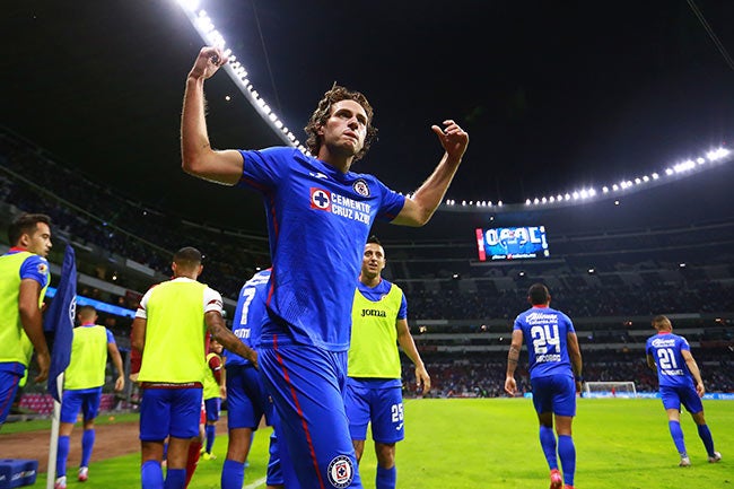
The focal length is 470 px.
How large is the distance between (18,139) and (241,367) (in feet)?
107

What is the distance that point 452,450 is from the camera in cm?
1025

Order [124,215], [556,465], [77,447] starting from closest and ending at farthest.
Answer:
1. [556,465]
2. [77,447]
3. [124,215]

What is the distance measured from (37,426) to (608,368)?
50482mm

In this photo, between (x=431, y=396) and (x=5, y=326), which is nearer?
(x=5, y=326)

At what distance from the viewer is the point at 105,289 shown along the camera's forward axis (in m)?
29.6

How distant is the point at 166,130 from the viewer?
28422mm

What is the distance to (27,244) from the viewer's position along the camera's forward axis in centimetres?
443

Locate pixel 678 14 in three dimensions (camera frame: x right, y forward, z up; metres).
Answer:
(15.29, 23.23, 11.32)

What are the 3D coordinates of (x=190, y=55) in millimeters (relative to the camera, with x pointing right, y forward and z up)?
(-8587, 22969, 9163)

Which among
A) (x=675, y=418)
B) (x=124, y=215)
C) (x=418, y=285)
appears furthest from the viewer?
(x=418, y=285)

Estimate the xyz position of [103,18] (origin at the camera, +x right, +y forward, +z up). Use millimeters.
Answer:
(-11312, 20281, 9689)

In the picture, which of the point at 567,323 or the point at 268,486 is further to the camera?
the point at 567,323

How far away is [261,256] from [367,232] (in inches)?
2040

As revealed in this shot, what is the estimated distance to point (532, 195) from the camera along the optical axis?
52188 mm

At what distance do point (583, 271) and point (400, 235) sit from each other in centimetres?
2351

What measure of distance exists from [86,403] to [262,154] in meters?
7.06

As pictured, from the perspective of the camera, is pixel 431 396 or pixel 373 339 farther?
pixel 431 396

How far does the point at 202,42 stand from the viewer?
21.9 metres

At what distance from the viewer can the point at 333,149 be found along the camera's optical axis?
245cm

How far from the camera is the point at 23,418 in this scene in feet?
62.6

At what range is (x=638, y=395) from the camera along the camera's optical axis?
39.4 metres

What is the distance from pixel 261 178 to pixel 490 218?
171 ft
